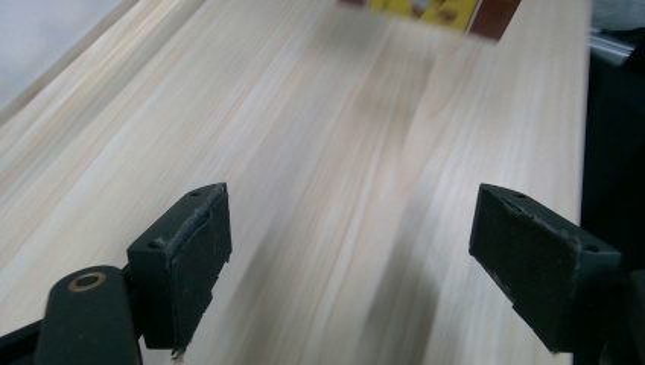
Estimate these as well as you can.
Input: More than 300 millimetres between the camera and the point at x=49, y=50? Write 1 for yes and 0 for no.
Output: 0
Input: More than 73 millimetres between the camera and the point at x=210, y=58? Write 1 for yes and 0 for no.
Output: 1
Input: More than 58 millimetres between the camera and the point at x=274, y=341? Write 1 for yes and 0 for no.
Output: 1
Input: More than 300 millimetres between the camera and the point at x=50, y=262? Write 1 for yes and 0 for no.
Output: 0
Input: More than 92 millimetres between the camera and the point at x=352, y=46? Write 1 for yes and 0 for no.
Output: 1
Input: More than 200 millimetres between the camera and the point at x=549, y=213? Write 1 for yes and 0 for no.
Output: 0
